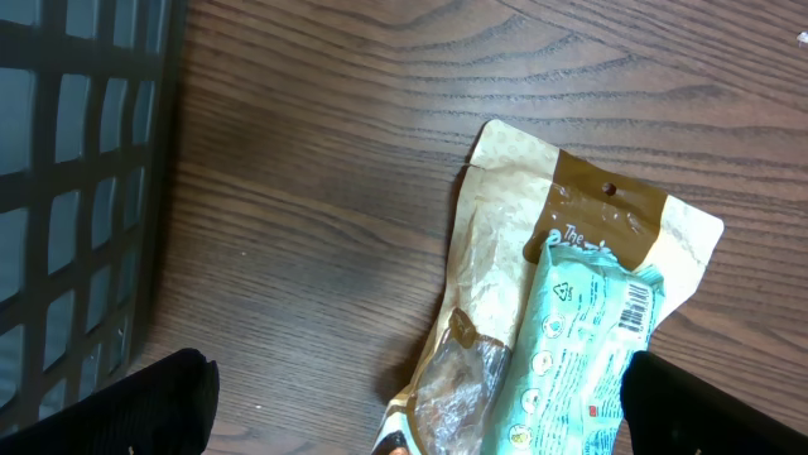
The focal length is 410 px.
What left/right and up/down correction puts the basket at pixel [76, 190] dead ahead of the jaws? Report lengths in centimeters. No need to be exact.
left 11; up 2

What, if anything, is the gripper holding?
Nothing that can be seen

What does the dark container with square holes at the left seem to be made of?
Plastic

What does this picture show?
A view from above of a brown wood-grain surface with a light blue packet lying on a brown and beige package, a dark grid-sided basket at the left, and black gripper fingers at the bottom corners.

